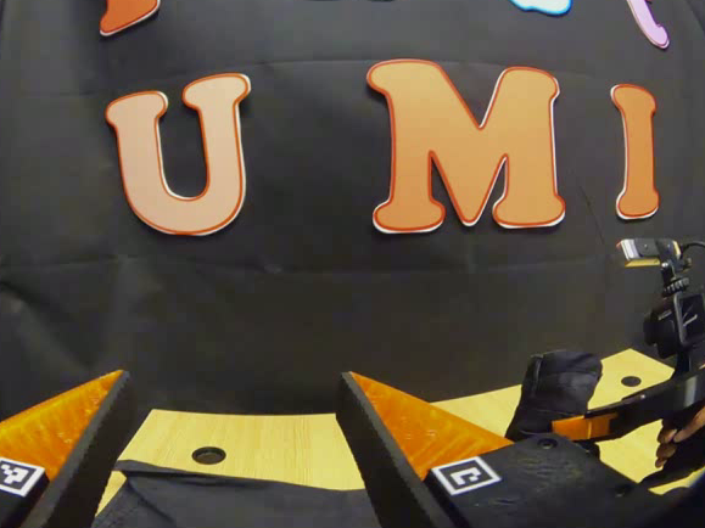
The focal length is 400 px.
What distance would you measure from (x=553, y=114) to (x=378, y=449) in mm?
222

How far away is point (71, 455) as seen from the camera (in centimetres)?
6.8

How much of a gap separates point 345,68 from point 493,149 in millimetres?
100

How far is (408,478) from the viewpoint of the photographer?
8.2cm

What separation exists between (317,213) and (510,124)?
13.1 cm

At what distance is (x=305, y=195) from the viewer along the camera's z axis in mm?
215

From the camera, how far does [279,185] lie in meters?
0.21

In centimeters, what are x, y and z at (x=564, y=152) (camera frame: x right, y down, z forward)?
(14.0, -7.0, 21.2)

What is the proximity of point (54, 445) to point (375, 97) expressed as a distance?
8.92 inches

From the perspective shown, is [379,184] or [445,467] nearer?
[445,467]

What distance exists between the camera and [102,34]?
17.8 cm

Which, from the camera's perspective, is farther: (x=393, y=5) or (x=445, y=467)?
(x=393, y=5)

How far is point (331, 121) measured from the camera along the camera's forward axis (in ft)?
0.66

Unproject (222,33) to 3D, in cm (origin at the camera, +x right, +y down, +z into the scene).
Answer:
(-6.9, -15.7, 18.5)

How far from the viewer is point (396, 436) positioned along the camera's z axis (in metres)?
0.10

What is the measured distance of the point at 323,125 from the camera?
203 millimetres
